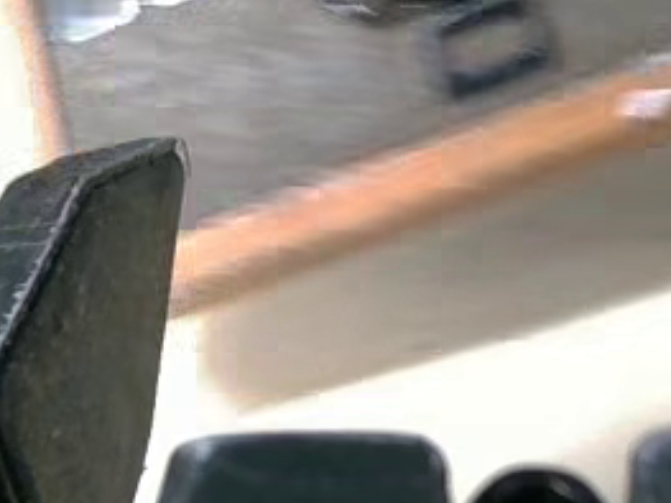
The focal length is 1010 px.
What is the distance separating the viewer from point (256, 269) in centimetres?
15.5

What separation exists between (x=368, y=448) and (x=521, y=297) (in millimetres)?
128

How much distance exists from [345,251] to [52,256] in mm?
85

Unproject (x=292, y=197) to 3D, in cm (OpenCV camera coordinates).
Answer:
(-0.6, -0.8, 15.5)

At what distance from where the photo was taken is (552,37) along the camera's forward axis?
15.0cm

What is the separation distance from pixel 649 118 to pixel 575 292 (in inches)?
1.70

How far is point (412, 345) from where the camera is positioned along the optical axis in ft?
0.59

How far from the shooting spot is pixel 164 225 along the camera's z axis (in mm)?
100

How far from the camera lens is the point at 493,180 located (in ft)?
0.48

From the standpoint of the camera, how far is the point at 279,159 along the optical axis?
0.516 feet

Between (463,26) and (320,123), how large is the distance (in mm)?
27

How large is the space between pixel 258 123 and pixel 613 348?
0.07 m

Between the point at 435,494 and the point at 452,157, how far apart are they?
0.10m

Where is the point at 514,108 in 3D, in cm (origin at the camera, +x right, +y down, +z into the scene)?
(2.7, -2.2, 14.9)

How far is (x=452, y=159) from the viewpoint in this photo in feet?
0.49

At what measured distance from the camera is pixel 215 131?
16.1 centimetres

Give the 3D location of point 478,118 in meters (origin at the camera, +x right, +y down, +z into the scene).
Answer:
(0.022, -0.020, 0.151)

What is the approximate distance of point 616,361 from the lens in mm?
171
